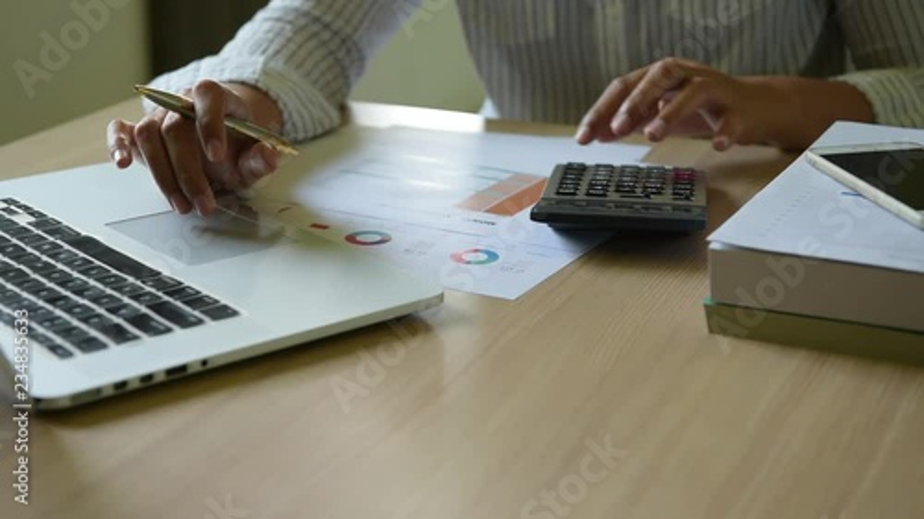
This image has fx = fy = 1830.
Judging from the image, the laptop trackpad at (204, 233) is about 0.4 feet long.
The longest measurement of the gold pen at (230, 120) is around 0.4 feet.
